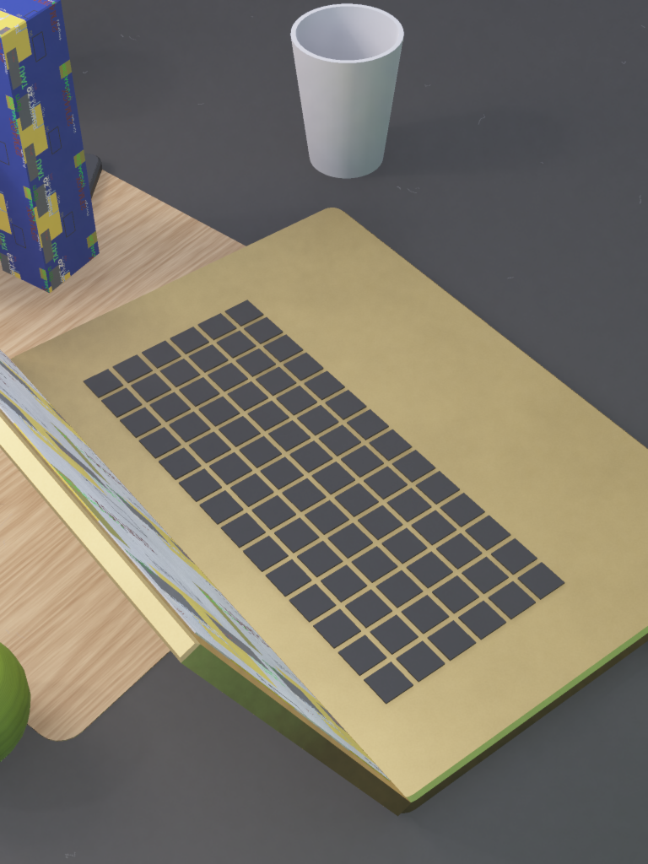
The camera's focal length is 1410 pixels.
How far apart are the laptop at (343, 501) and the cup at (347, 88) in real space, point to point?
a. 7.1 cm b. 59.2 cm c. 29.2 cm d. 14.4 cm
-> c
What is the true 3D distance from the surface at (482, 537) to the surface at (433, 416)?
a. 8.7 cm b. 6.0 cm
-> a
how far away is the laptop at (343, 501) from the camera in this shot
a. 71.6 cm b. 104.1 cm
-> a
